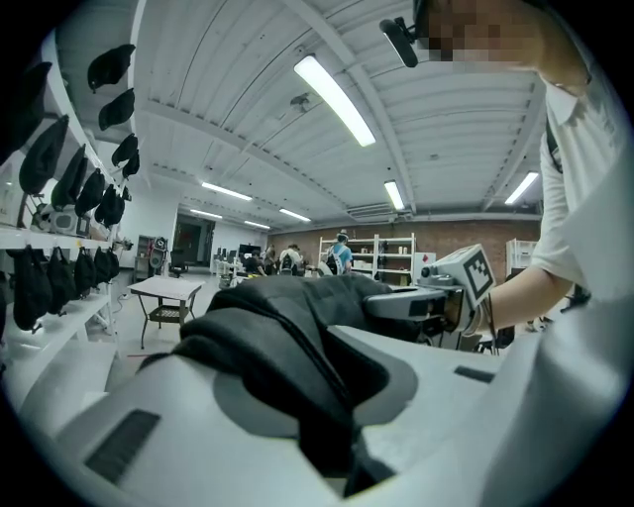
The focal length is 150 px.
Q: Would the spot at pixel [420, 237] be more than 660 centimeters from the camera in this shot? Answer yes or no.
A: no
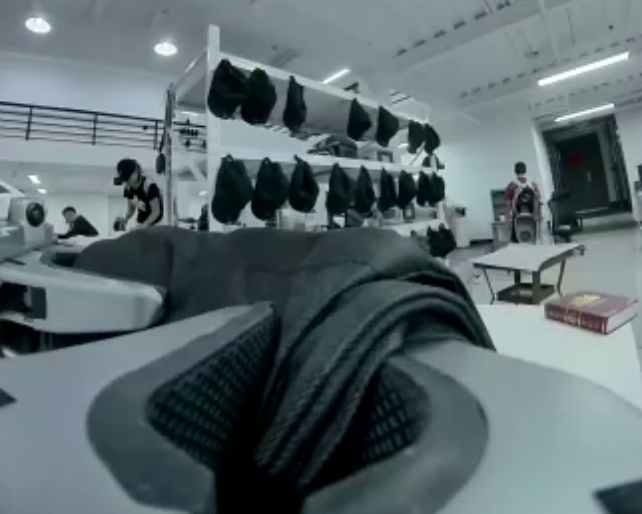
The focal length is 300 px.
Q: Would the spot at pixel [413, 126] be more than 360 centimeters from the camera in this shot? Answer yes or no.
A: no
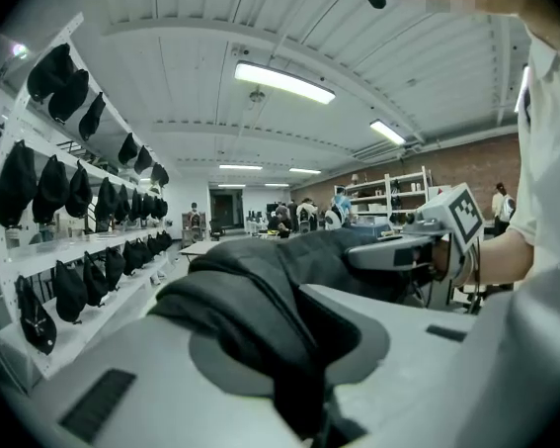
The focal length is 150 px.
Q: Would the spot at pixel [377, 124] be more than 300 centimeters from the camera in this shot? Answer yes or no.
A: no
